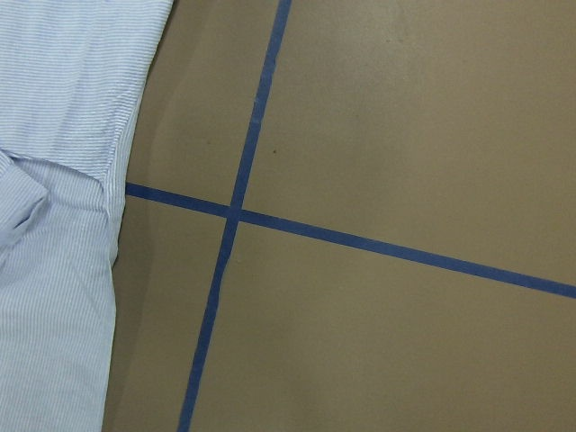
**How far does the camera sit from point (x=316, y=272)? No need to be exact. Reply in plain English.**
Depth: 34cm.

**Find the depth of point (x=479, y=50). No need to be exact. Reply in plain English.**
Close to 34cm.

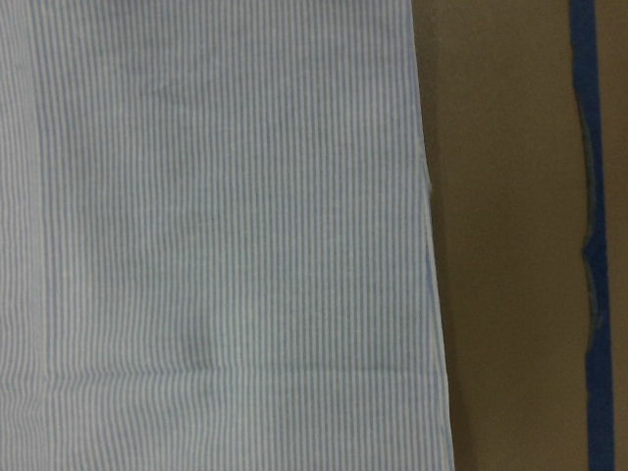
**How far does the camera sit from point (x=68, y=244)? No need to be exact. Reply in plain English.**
Depth: 18cm.

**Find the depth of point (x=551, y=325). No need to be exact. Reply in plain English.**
Close to 17cm.

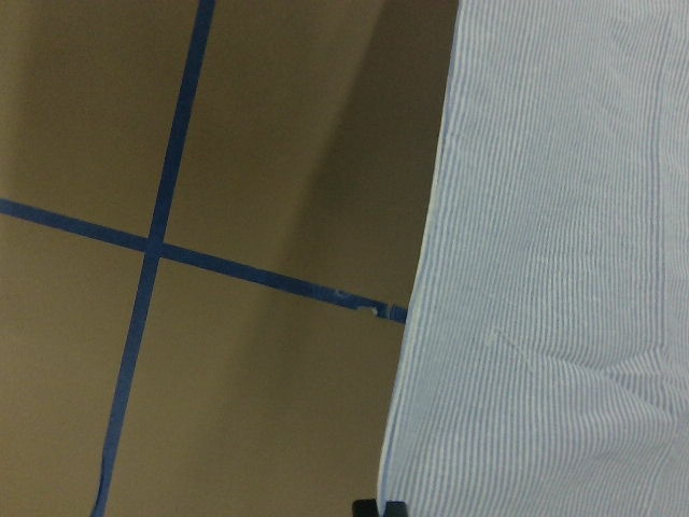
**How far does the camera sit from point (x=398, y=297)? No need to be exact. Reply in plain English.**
Depth: 32cm.

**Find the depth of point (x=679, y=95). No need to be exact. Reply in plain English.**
Close to 29cm.

